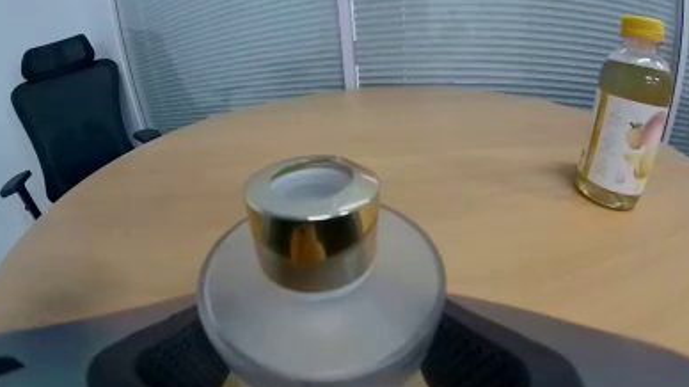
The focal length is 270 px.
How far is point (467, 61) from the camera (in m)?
0.687
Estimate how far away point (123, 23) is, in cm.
100.0
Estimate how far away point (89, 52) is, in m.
0.954
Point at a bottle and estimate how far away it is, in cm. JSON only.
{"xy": [322, 295], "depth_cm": 6.3}
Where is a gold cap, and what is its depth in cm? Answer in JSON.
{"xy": [313, 210], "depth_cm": 5.4}
